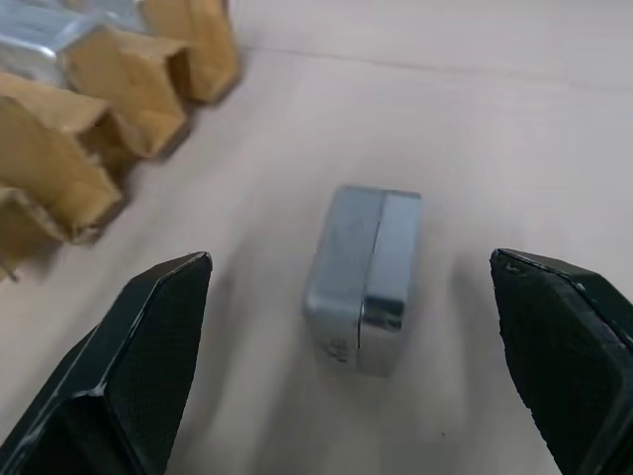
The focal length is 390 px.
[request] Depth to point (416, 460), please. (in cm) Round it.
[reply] approx. 10 cm
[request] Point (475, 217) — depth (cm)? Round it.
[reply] approx. 14 cm
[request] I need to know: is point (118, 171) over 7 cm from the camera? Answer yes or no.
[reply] yes
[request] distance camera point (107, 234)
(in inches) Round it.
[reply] approx. 6 in
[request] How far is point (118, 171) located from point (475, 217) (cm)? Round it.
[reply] approx. 14 cm
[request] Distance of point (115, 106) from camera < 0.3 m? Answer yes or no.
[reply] yes
